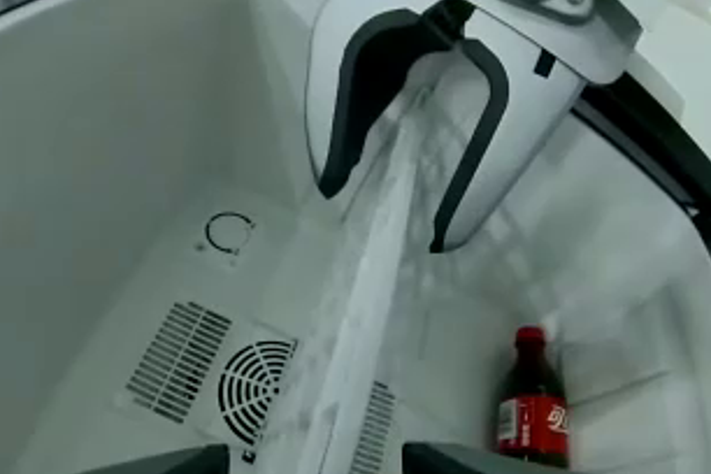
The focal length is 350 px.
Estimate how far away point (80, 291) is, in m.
0.197
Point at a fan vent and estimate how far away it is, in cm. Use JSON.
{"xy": [249, 384], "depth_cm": 24.6}
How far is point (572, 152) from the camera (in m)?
0.218
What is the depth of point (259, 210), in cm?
33.7
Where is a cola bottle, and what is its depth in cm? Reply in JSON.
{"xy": [530, 403], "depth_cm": 25.8}
